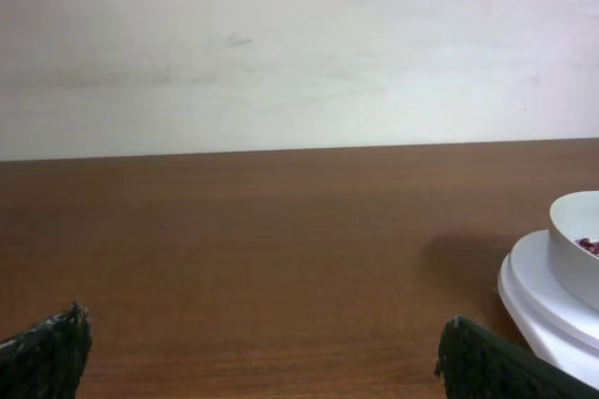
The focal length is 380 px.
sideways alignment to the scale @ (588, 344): 21 cm to the right
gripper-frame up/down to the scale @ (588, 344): 12 cm down
